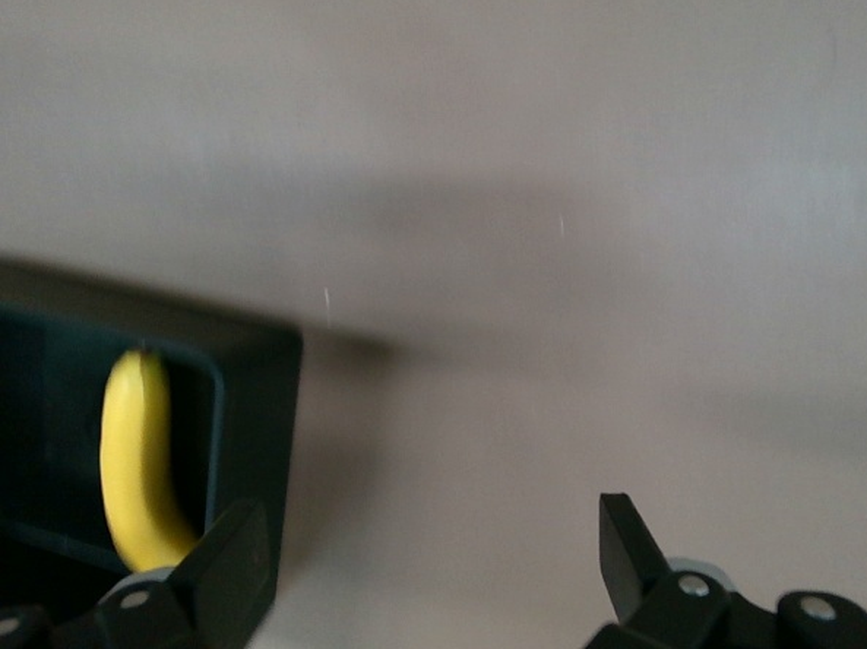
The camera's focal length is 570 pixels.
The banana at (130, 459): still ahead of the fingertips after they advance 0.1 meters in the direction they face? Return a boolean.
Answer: true
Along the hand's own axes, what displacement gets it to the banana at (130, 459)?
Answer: left 0.207 meters, down 0.065 meters, forward 0.193 meters
